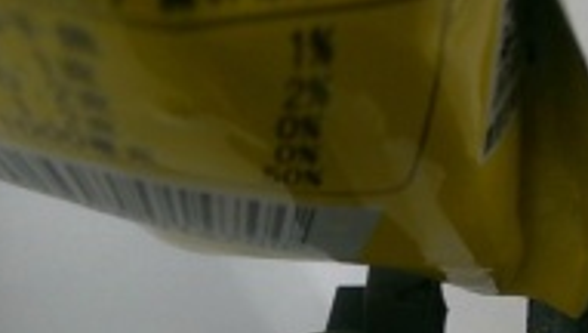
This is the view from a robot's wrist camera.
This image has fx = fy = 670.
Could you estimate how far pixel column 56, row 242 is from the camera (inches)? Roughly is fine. 7
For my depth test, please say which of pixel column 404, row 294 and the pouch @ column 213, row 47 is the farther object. pixel column 404, row 294
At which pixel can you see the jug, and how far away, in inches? No jug visible.
